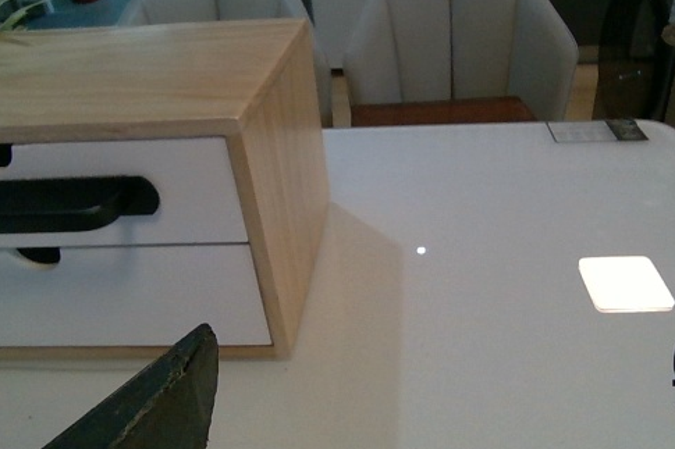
Please report the distance between the lens and the drawer at x=124, y=296. Give it in centimetres. Looks like 41.5 centimeters.
From the wrist camera view, is the drawer at x=124, y=296 on the gripper's left side? Yes or no? yes
